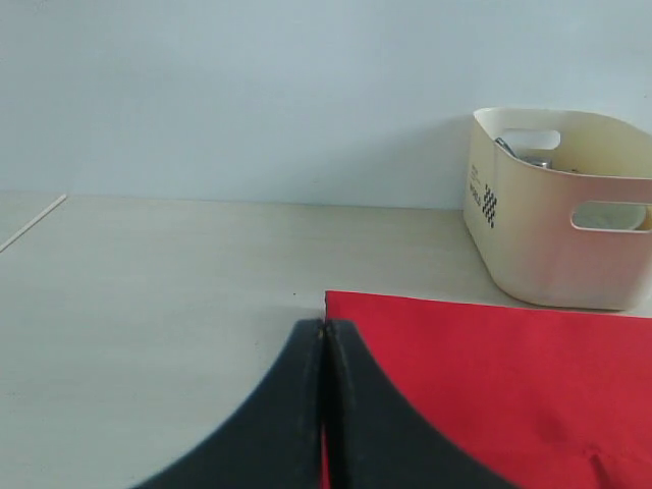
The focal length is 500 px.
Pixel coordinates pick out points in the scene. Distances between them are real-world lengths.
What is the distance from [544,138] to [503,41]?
145mm

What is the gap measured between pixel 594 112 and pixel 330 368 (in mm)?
655

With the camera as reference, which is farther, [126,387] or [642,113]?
[642,113]

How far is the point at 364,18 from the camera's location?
1.890 ft

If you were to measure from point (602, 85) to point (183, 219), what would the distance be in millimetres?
543

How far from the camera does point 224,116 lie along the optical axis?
63.2 centimetres

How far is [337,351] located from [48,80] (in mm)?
643

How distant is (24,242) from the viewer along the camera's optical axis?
0.579 m

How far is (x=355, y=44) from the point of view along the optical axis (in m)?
0.590

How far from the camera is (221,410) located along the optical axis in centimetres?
37.2

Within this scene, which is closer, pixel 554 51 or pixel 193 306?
pixel 193 306

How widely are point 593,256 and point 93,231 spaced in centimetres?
54.4

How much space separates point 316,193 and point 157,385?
35.5 cm

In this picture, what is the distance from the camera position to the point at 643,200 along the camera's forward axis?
17.05 inches

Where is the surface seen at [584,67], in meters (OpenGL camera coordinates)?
(0.310, 0.184, -0.605)

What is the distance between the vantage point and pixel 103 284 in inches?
20.12

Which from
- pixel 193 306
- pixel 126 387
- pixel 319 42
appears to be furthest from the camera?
pixel 319 42

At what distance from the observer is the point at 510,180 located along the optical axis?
47.3 centimetres

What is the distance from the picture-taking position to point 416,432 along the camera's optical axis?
0.237ft

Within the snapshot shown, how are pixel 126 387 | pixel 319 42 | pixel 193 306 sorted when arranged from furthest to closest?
pixel 319 42 → pixel 193 306 → pixel 126 387

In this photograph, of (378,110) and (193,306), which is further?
(378,110)

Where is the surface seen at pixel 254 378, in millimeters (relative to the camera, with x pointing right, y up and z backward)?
(-56, -125, -401)

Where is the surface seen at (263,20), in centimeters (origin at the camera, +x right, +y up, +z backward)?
(-7.0, 23.0, -57.7)
